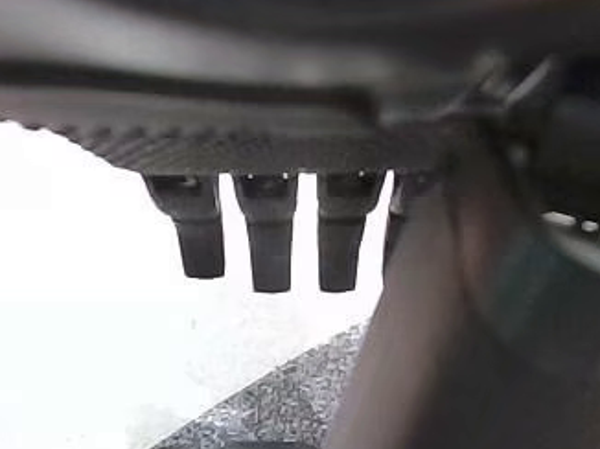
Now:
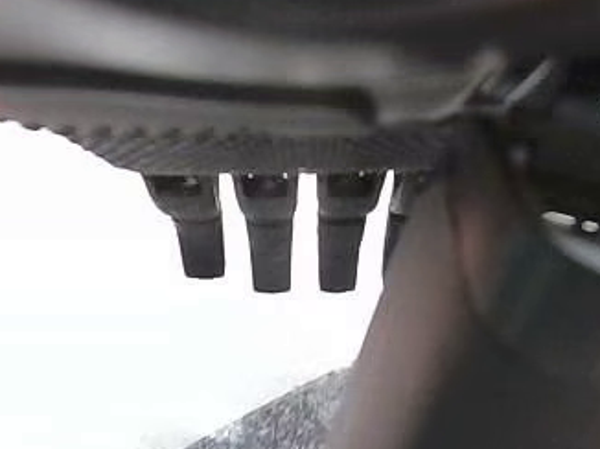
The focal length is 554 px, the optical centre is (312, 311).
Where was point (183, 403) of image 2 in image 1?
[165, 391]
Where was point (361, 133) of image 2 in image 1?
on the gripper
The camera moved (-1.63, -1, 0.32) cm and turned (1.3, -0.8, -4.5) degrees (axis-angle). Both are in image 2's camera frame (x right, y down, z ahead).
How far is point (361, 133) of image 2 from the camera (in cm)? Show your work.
Same point in image 1: it moves with the camera, so can't triangulate
Depth ≈ 6.3 cm
